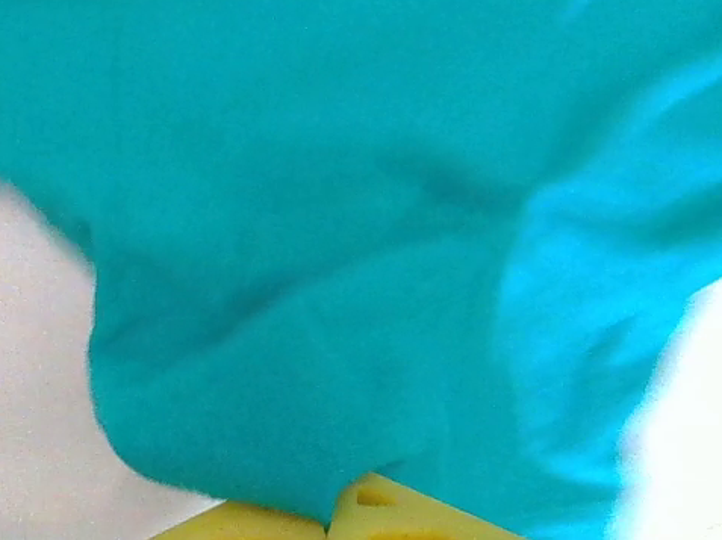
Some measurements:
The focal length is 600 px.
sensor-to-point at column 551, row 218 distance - 169 mm
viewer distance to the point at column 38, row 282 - 147 mm
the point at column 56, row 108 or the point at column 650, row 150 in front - the point at column 56, row 108
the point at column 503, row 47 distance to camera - 172 mm
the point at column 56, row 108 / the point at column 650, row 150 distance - 164 mm
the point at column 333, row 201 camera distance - 158 mm
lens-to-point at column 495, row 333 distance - 165 mm
